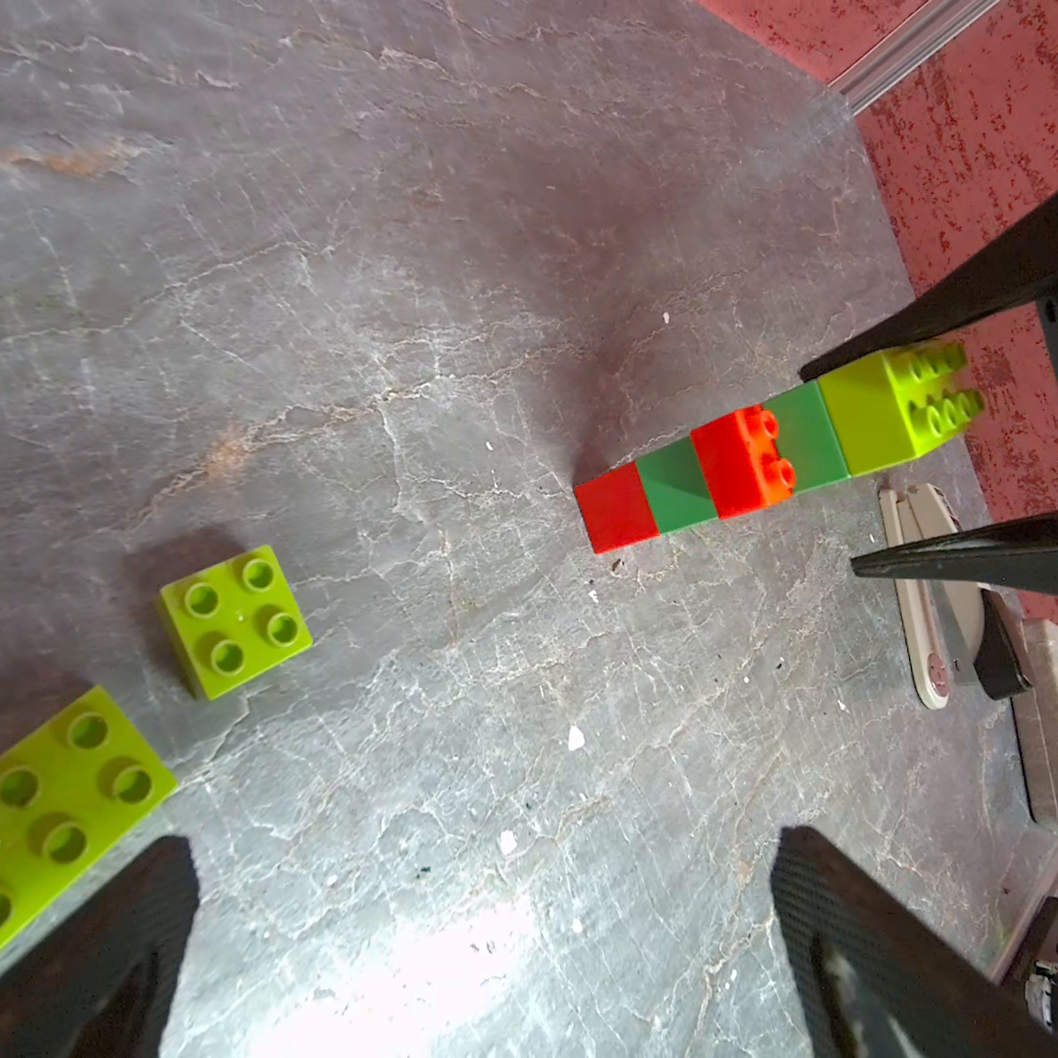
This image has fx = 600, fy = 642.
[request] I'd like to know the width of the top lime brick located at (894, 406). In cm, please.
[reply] 4.1 centimeters
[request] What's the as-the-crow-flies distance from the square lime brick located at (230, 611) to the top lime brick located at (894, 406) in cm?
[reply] 20.0 centimeters
